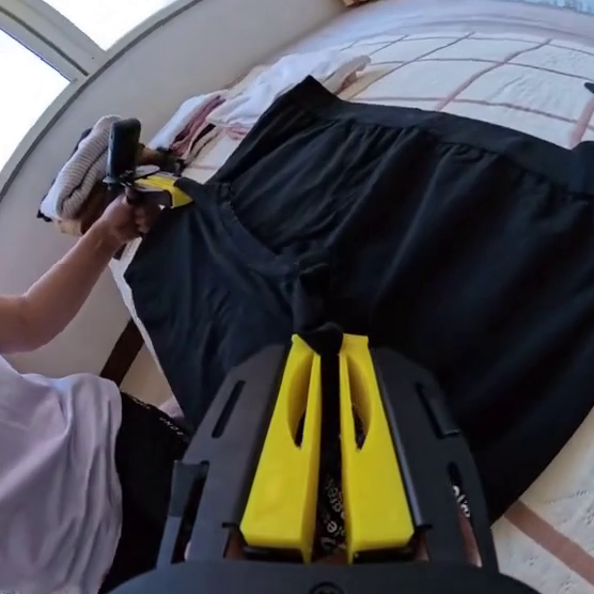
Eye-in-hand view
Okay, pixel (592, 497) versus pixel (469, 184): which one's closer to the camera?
pixel (592, 497)
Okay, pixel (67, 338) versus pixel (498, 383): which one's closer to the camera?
pixel (498, 383)
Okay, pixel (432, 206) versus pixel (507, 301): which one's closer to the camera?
pixel (507, 301)
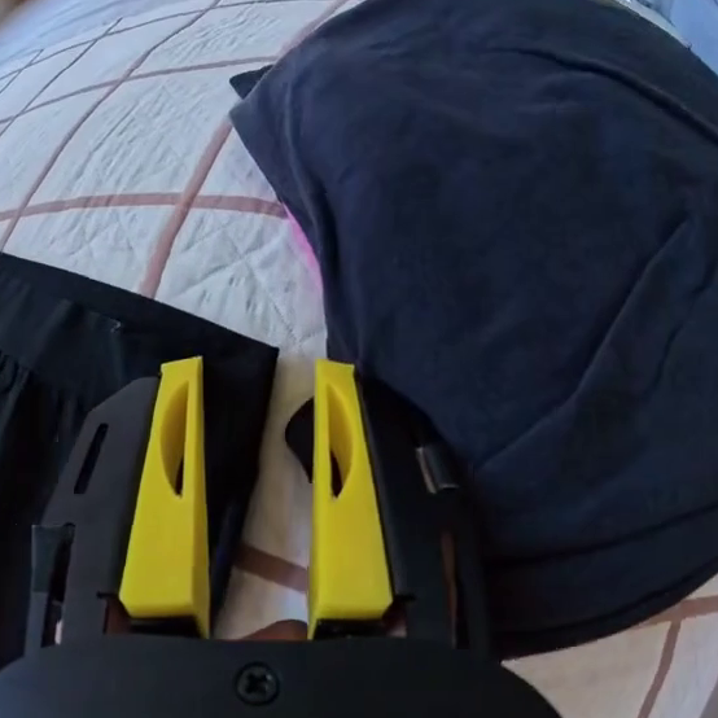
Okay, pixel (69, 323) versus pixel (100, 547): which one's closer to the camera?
pixel (100, 547)
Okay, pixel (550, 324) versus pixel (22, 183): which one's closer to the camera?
pixel (550, 324)
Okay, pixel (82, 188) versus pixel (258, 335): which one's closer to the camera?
pixel (258, 335)
